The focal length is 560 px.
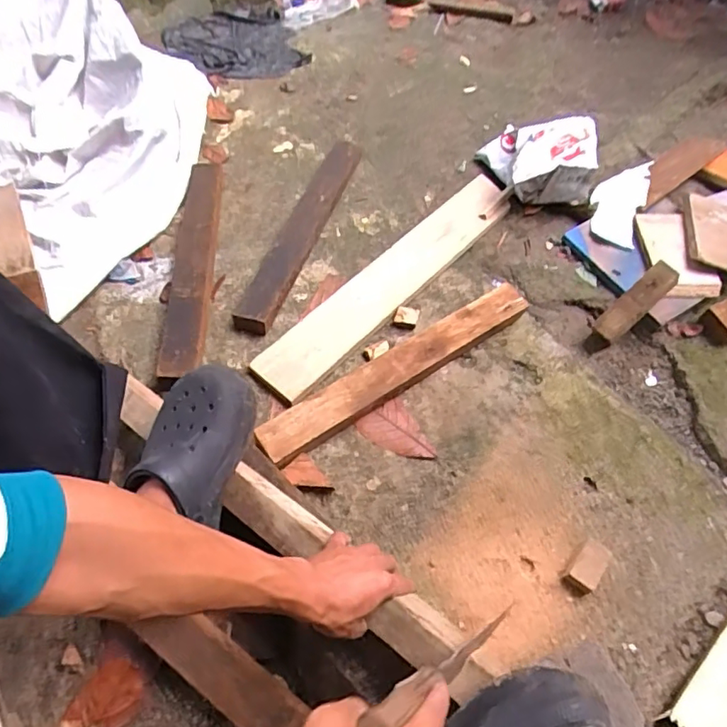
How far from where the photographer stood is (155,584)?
1.213ft

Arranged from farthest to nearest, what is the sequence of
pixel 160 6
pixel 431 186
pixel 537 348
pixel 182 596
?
1. pixel 160 6
2. pixel 431 186
3. pixel 537 348
4. pixel 182 596

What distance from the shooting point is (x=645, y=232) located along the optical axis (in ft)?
3.54

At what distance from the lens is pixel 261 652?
0.71 m

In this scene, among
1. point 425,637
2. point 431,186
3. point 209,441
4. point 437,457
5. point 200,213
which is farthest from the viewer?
point 431,186

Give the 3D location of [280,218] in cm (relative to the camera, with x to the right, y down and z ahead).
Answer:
(-16.1, -28.2, 109.9)

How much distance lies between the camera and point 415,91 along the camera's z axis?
4.740ft

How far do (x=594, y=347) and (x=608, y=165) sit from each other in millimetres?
493

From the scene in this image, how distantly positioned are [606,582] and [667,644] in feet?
0.32

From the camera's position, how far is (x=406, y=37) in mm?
1619

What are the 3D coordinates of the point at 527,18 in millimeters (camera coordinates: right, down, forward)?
(479, -1010, 1647)

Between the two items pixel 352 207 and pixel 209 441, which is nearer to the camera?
pixel 209 441

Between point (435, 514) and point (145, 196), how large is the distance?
32.71 inches

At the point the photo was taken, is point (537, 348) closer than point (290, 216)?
Yes

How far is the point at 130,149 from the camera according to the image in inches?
41.54

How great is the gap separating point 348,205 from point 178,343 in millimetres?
455

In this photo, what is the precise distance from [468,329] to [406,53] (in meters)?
1.02

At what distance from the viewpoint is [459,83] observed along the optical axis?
1.47 metres

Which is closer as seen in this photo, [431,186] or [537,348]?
[537,348]

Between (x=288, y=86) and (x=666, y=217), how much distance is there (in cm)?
97.6

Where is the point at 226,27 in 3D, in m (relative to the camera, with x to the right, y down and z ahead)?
(-0.393, -0.961, 1.615)

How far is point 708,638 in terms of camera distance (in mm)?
724

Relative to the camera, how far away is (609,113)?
1.38 m
